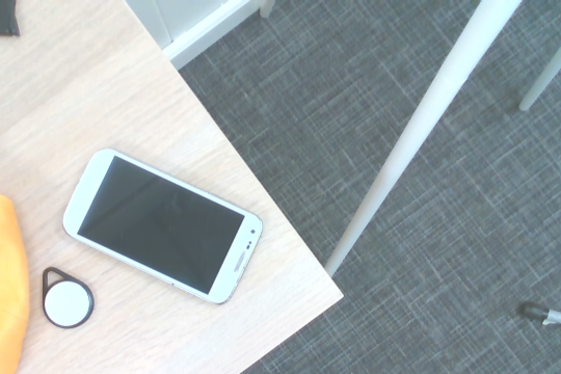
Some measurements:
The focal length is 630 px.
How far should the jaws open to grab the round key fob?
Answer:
0.035 m
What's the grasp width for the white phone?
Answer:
0.069 m
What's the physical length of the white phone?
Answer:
0.133 m
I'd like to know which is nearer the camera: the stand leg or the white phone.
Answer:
the white phone
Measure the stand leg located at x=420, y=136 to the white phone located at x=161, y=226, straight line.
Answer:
0.270 m
